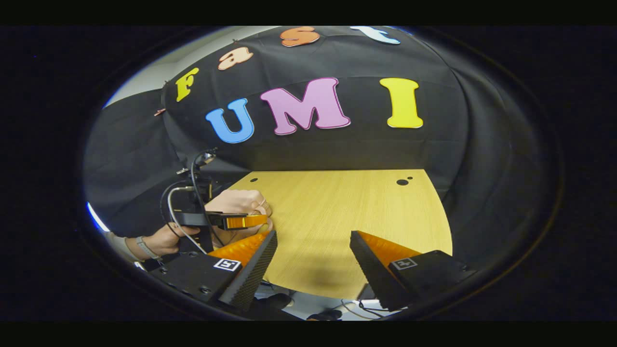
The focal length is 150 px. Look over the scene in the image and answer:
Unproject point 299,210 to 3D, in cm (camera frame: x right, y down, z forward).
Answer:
(-4.1, 11.8, 59.7)

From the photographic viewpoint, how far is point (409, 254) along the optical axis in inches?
3.15

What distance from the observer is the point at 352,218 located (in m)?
0.492

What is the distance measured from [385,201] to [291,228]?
38.9 cm

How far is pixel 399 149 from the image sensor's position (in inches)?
23.46

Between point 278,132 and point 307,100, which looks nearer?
point 307,100

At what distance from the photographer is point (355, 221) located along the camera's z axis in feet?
1.564

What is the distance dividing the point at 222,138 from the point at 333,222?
876 millimetres

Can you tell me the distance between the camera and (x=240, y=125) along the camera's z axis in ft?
2.343

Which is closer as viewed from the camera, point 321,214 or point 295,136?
point 321,214

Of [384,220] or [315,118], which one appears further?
[315,118]

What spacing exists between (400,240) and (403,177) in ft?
1.375

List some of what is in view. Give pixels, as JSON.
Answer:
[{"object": "suitcase", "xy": [238, 199]}]

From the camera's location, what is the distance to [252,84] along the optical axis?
515 millimetres

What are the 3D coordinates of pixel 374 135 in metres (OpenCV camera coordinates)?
(0.304, -0.264, 0.590)

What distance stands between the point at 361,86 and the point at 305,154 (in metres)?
0.514

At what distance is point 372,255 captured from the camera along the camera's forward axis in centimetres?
9.4

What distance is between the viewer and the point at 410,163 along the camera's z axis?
0.627 metres
